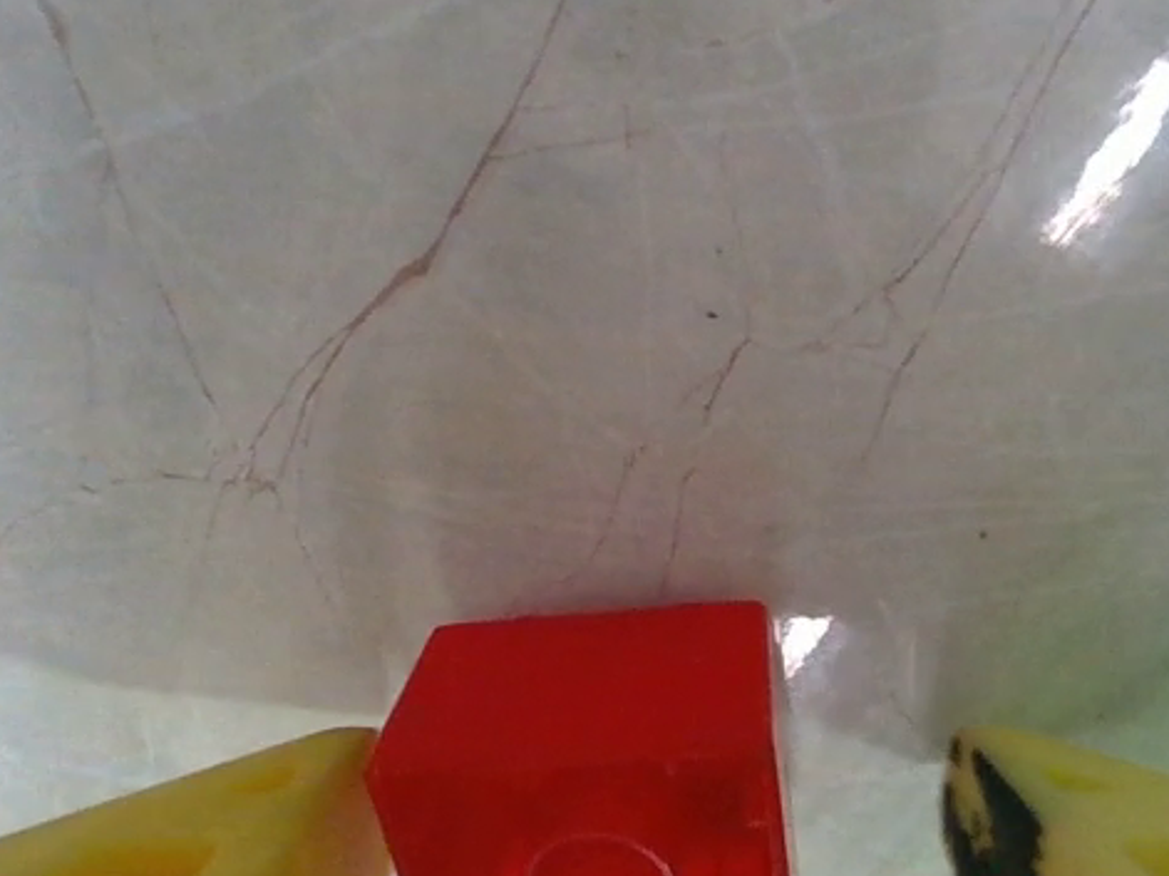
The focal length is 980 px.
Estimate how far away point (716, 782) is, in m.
0.08
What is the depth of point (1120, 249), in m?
0.08
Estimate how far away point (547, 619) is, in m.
0.10
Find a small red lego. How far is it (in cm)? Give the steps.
Location: (594, 840)
Edge pixels: (383, 831), (779, 800)
Size in the image = sqrt((779 - 383)^2 + (831 - 800)^2) = 397 px
Real size ≈ 3.3 cm
Distance from the camera = focal length * real size / size in the image = 980 * 3.3 / 397 = 8.1 cm
